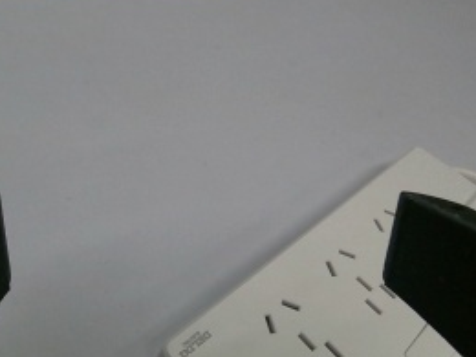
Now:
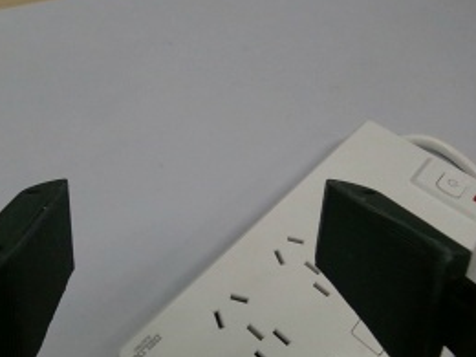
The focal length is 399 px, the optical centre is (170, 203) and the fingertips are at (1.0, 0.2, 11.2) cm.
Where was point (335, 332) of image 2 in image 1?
[389, 352]
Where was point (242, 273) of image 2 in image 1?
[293, 280]
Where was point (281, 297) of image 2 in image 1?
[332, 309]
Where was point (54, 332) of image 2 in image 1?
[87, 318]
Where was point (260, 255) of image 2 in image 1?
[312, 264]
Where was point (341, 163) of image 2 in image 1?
[389, 186]
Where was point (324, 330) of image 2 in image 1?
[377, 349]
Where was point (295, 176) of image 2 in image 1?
[340, 194]
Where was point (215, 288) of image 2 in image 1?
[266, 291]
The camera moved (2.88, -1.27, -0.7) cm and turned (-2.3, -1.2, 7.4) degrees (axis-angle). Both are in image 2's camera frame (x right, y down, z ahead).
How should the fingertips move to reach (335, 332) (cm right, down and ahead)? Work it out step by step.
Same point in image 1: (389, 352)
Lens distortion: small
Without the rotation = (389, 352) rotated by (2.3, 1.2, -7.4) degrees = (414, 306)
Disparity in x = 414 − 335 = 79 px
Pixels from centre = 414 − 170 = 244 px
Depth = (focal length × move right − pixels from centre × move ahead) / disparity = (399 × 2.88 − 244 × (-0.7)) / 79 = (1149.12 − (-170.8)) / 79 = 1319.92 / 79 = 16.7 cm
Right of the camera = (x − centre x) × depth / focal length = (335 − 170) × 16.7 / 399 = 6.9 cm
Down from the camera = (y − centre y) × depth / focal length = (332 − 203) × 16.7 / 399 = 5.4 cm
Offset = (right, down, depth) − fingertips = (6.9, 5.4, 16.7) − (1.0, 0.2, 11.2) = (5.9, 5.2, 5.5) cm
Would the fingertips close on that exact spot? no
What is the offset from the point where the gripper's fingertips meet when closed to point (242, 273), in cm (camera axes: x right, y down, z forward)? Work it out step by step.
Same point in image 1: (293, 280)
Lens distortion: small
Without the rotation = (293, 280) rotated by (2.3, 1.2, -7.4) degrees = (309, 247)
Disparity in x = 309 − 242 = 67 px
Pixels from centre = 309 − 170 = 139 px
Depth = (focal length × move right − pixels from centre × move ahead) / disparity = (399 × 2.88 − 139 × (-0.7)) / 67 = (1149.12 − (-97.3)) / 67 = 1246.42 / 67 = 18.6 cm
Right of the camera = (x − centre x) × depth / focal length = (242 − 170) × 18.6 / 399 = 3.4 cm
Down from the camera = (y − centre y) × depth / focal length = (273 − 203) × 18.6 / 399 = 3.3 cm
Offset = (right, down, depth) − fingertips = (3.4, 3.3, 18.6) − (1.0, 0.2, 11.2) = (2.4, 3.1, 7.4) cm
Would the fingertips close on that exact spot? no
